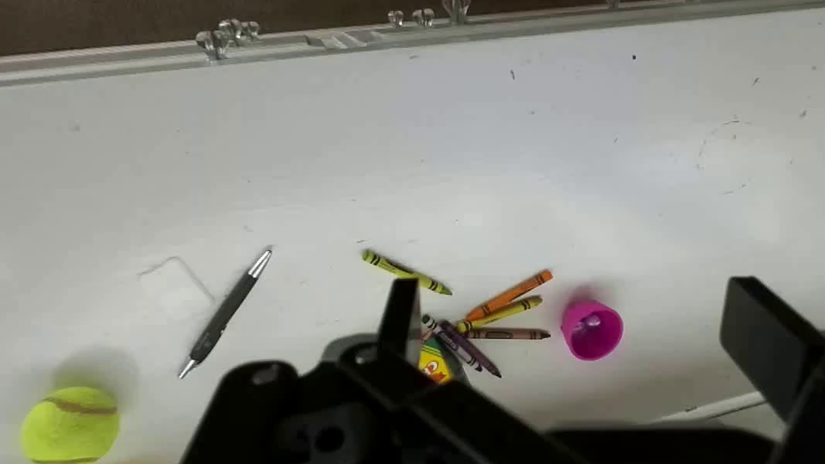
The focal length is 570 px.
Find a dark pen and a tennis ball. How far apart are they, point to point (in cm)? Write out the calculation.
Dark pen: pixel (228, 312), depth ≈ 47.5 cm
Tennis ball: pixel (70, 428), depth ≈ 42.3 cm
Gap in the image plane ≈ 12.3 cm
Depth gap = 47.5 - 42.3 = 5.2 cm
Distance = √(gap in the image plane² + depth gap²) = √(12.3² + 5.2²) = 13.4 cm
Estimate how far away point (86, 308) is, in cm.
44.9
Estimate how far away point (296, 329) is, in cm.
50.3
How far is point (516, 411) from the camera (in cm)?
60.7
